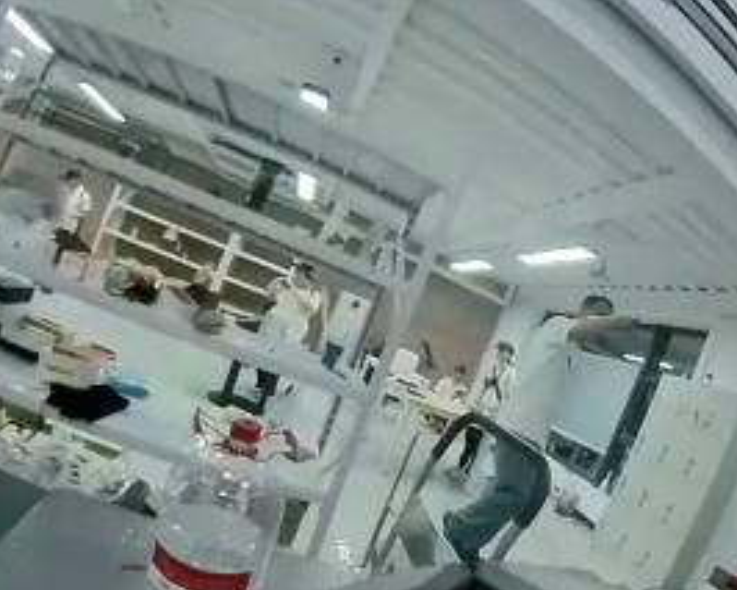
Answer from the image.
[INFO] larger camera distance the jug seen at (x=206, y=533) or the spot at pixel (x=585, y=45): The spot at pixel (x=585, y=45)
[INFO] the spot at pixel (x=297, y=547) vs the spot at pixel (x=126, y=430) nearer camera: The spot at pixel (x=126, y=430)
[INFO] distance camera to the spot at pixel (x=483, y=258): 15.4 feet
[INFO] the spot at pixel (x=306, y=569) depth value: 3.8 feet
